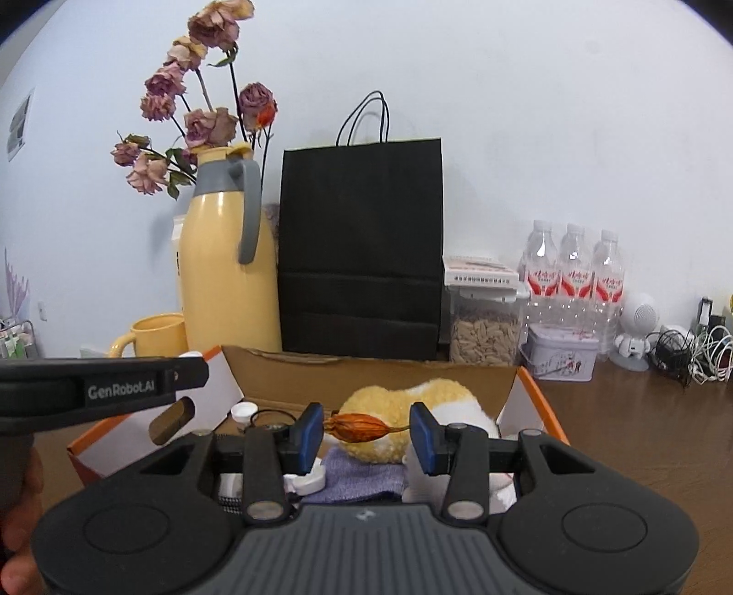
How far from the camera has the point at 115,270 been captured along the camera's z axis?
779 millimetres

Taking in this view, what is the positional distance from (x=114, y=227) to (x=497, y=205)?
38.01 inches

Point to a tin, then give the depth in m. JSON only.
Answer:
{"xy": [561, 357], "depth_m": 0.425}

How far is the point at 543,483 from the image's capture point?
6.1 centimetres

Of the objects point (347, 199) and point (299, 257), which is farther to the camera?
point (299, 257)

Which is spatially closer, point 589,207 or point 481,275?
point 481,275

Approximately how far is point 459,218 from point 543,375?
29.0 centimetres

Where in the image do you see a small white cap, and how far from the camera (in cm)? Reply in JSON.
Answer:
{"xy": [243, 412], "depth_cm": 34.2}

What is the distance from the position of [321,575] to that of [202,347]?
430 millimetres

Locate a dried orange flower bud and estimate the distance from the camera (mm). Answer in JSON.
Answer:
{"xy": [360, 427], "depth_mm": 141}

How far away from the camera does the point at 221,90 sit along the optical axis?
562 mm

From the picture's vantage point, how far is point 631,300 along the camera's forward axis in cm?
44.9

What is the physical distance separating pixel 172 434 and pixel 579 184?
0.673m

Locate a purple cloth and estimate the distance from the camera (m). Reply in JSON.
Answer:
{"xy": [362, 476], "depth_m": 0.216}

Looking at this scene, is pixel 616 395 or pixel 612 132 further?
pixel 612 132

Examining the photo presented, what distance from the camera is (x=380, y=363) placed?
33.4 centimetres

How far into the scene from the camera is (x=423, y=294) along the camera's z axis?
47.3cm

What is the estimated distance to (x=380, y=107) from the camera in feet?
1.669

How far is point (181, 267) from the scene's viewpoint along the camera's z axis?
404mm

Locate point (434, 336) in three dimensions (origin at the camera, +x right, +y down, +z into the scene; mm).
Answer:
(96, 10, 484)

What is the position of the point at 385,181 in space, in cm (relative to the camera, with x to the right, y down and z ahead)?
(2.6, -20.8, 44.8)

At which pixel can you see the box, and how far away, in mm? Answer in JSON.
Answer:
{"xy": [284, 373], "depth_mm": 358}
